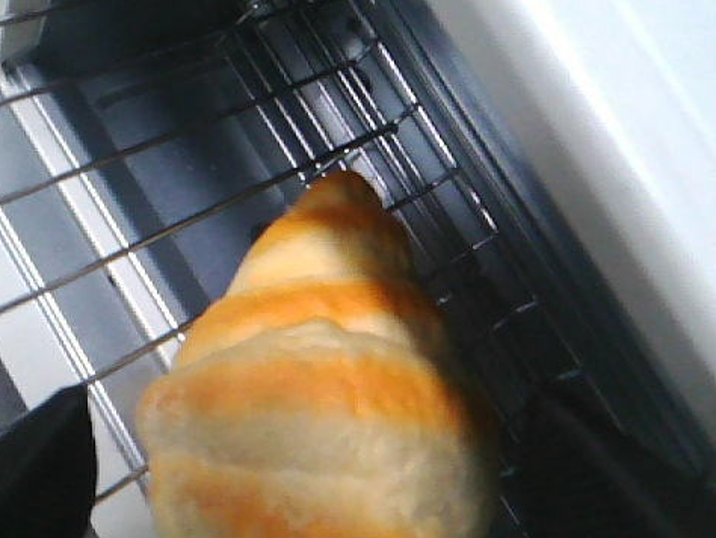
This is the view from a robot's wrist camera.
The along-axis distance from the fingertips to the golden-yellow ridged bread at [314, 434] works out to 0.016 meters.
